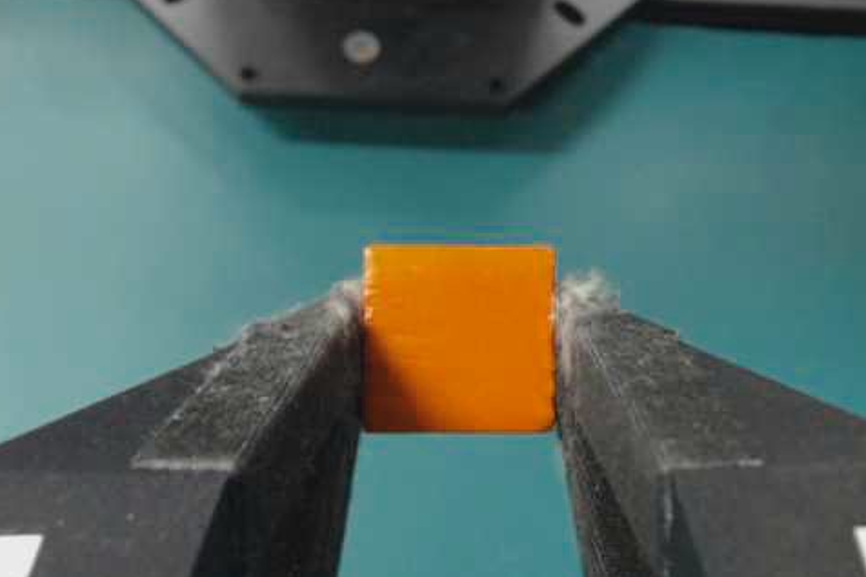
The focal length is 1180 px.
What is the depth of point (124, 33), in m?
0.366
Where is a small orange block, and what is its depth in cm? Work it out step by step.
Location: (461, 337)
Opposite edges: (458, 430), (460, 246)
Span in pixels = √((460 - 458)² + (430 - 246)²) = 184 px
Physical span ≈ 2.4 cm
Distance from the camera = focal length · physical span / span in pixels = 1180 · 2.4 / 184 = 15.4 cm
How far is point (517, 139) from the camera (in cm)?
36.4
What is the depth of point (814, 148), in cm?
37.2
